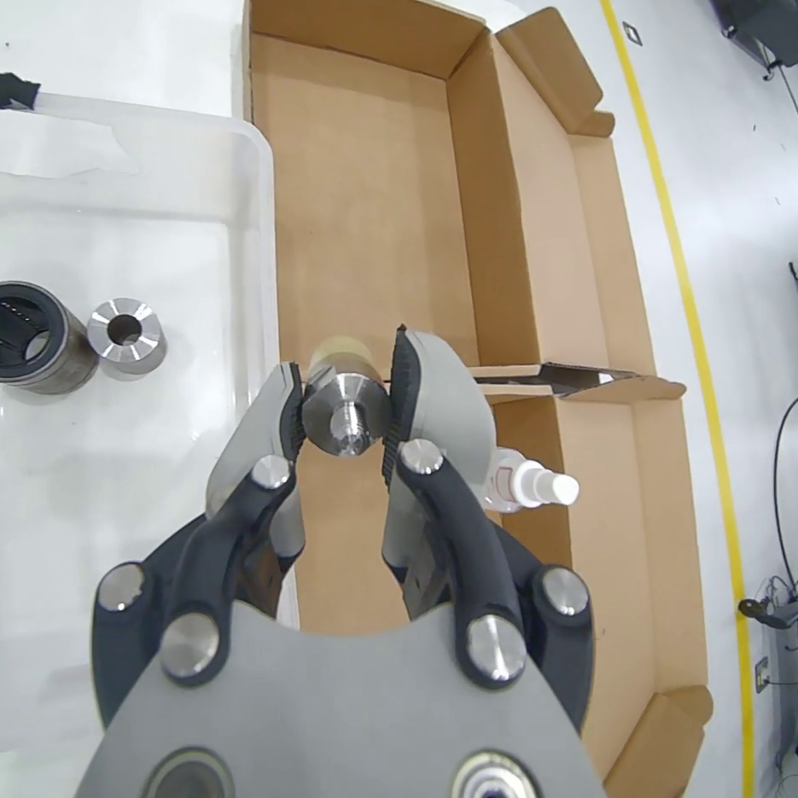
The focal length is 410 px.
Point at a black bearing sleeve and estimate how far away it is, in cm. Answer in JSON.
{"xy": [20, 343], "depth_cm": 24.7}
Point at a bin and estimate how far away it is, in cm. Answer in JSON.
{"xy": [52, 144], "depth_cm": 21.8}
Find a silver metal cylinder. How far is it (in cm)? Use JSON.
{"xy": [341, 419], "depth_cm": 10.9}
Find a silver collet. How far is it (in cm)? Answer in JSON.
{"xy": [125, 338], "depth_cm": 24.5}
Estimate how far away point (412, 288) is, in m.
0.359
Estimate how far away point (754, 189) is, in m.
2.041
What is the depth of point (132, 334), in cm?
24.6
